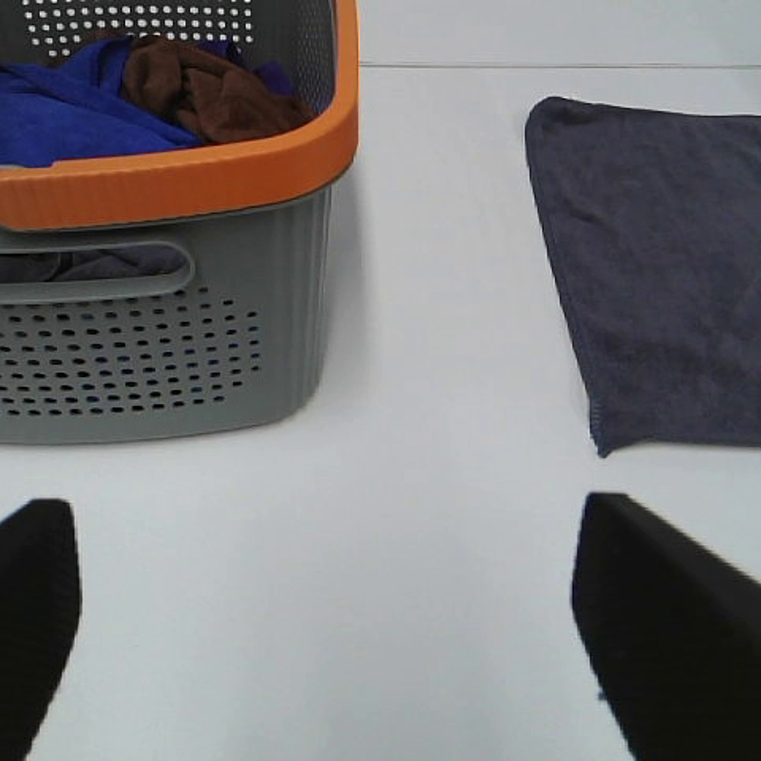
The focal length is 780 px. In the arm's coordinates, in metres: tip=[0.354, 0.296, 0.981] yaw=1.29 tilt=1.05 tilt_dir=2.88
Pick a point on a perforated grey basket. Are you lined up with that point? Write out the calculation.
Perforated grey basket: at (105, 343)
Going straight down, the gripper lands: below the image
Error right in the image ≈ -0.099 m
Error up in the image ≈ 0.175 m
Image right, in the arm's axes = (cos(yaw), sin(yaw)) = (cos(1.29), sin(1.29)) = (0.277, 0.961)
Image up, in the arm's axes = (-sin(yaw), cos(yaw)) = (-0.961, 0.277)
Move = error right * image right + error up * image up = -0.099 * (0.277, 0.961) + 0.175 * (-0.961, 0.277) = (-0.196, -0.047) m
Goal = tip + move = (0.354, 0.296) + (-0.196, -0.047) = (0.158, 0.249) m
Length of the move = sqrt((-0.196)^2 + (-0.047)^2) = 0.202 m
Lined up (within 0.02 m)? 0.202 >= 0.02, so no
